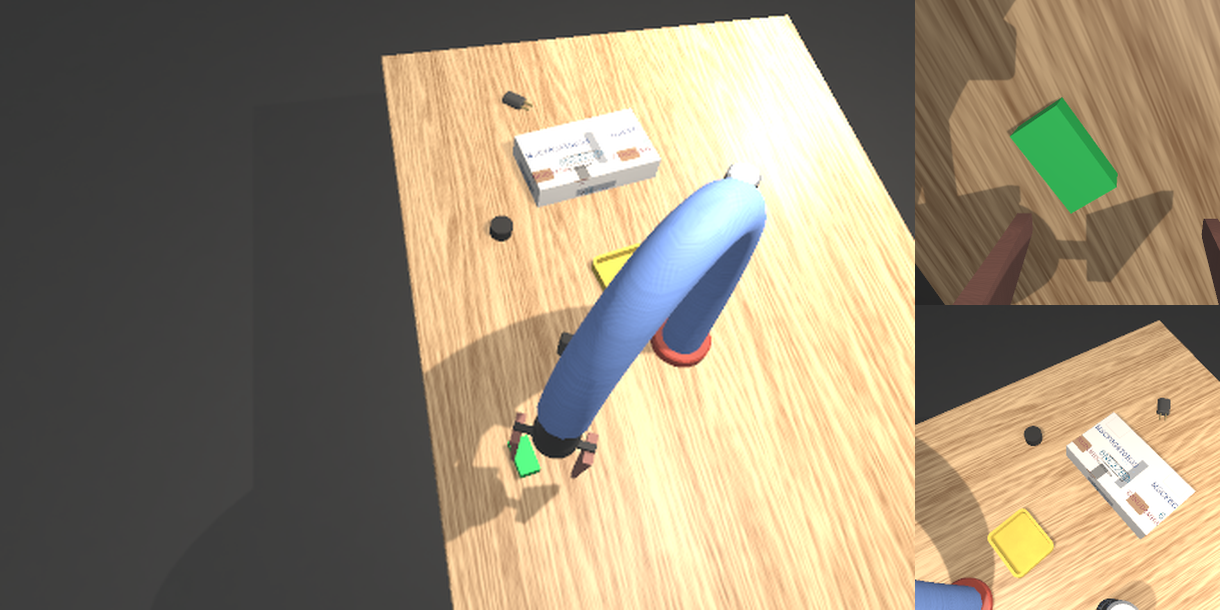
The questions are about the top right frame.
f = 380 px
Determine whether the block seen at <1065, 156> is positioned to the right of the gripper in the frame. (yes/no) no
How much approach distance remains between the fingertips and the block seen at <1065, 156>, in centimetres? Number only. 3
